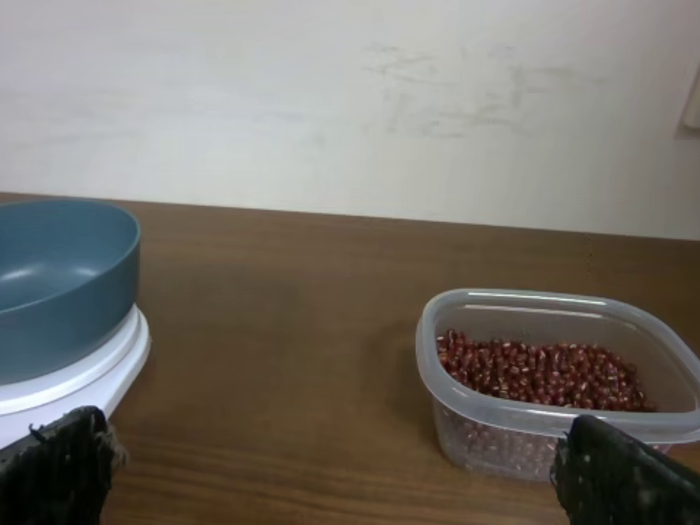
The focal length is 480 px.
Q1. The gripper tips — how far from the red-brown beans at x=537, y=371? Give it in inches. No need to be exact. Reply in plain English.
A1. Distance from the fingertips to the red-brown beans at x=537, y=371: 10in.

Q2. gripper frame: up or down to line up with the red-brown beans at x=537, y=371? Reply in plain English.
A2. In gripper coordinates, the vertical direction toward the red-brown beans at x=537, y=371 is down.

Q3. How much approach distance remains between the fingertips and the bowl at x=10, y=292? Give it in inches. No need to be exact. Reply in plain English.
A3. Along the gripper's pointing direction, the bowl at x=10, y=292 lies ahead of the fingertips by 10in.

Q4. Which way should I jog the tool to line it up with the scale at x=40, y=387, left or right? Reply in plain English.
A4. The side of the gripper that the scale at x=40, y=387 is on is the left.

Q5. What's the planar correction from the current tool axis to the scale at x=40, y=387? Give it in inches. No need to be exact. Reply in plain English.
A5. The in-plane displacement from the gripper axis to the scale at x=40, y=387 amounts to 7in to the left and 5in down.

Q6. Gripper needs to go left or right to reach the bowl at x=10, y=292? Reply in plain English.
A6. Relative to my fingers, the bowl at x=10, y=292 is on my left.

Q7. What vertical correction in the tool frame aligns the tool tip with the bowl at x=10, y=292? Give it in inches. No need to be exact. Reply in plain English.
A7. The up/down offset of the bowl at x=10, y=292 from the tool axis, in the gripper frame, is 4in down.

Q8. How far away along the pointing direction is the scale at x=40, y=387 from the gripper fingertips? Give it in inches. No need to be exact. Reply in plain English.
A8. Along the tool axis, the scale at x=40, y=387 sits beyond the tool tip by 6in.

